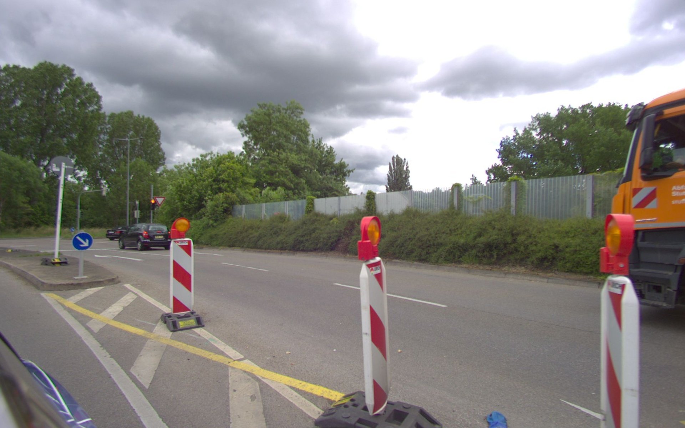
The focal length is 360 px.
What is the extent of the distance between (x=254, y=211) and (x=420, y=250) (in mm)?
15701

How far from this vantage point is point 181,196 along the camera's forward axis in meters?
25.6

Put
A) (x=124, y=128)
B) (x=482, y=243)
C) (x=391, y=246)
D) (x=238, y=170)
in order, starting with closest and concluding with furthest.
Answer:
(x=482, y=243) < (x=391, y=246) < (x=238, y=170) < (x=124, y=128)

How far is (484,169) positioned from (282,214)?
24.5m

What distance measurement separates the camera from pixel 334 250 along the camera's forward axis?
14325 mm

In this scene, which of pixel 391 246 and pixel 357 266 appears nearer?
pixel 357 266

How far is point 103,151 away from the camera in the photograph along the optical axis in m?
69.3

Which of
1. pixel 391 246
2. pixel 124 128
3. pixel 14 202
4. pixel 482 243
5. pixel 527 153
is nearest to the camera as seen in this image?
pixel 482 243

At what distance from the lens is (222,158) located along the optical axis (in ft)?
88.9

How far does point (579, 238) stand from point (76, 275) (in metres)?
11.5

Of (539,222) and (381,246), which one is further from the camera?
(381,246)

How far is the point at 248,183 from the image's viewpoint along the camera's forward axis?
94.5 ft

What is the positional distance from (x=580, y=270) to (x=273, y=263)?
8.06 meters

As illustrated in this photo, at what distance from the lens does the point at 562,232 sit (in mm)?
9224

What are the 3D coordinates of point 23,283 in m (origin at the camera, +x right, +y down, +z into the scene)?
(-6.31, 1.38, 7.17)

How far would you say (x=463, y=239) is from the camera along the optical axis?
1077 cm

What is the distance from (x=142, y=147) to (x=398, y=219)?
264ft

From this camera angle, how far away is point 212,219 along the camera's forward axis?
71.3 ft

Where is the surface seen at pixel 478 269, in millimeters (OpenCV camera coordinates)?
(3851, 1489, 9680)

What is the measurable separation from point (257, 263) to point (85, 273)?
178 inches

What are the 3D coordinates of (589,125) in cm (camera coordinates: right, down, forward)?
(2023, -682, 2853)

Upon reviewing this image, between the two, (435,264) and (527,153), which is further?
(527,153)

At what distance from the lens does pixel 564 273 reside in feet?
26.9
